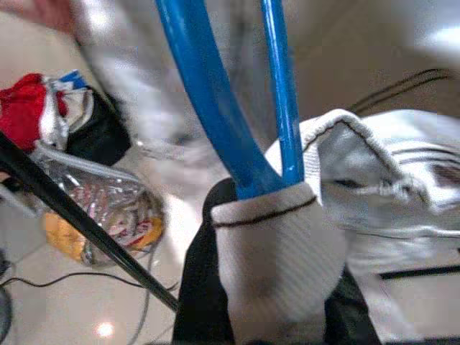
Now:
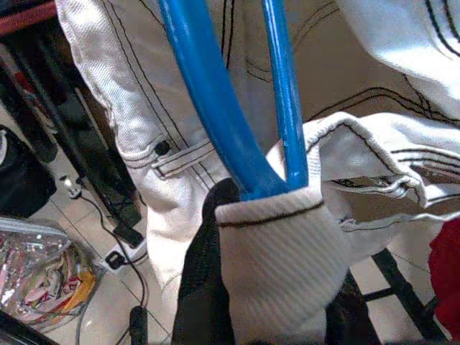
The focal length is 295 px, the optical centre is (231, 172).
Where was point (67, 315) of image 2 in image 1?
[141, 251]
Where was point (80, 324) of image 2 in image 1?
[150, 261]
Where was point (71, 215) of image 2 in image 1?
[143, 169]
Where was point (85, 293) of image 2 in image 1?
[155, 235]
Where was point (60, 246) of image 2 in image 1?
[135, 191]
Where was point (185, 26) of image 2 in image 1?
moved
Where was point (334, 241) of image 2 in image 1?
on the gripper
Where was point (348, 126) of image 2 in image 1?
on the gripper
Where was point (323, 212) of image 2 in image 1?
on the gripper
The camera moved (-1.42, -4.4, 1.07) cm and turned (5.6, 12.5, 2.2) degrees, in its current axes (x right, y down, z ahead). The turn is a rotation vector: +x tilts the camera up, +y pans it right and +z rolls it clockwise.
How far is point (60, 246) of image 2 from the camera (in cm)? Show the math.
Match in image 1: (135, 191)
Lens distortion: small
Without the rotation = (135, 191) rotated by (-5.6, -12.5, -2.2) degrees = (57, 229)
Parallax in y = 229 − 246 = -17 px
Pixels from centre = 229 − 172 = 57 px
Depth = (focal length × move down − pixels from centre × move ahead) / parallax = (295 × (-4.4) − 57 × 1.07) / (-17) = (-1298 − 60.99) / (-17) = -1358.99 / (-17) = 79.9 cm
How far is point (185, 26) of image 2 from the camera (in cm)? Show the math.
Match in image 1: it moved, so can't triangulate
Estimated depth ≈ 5.4 cm
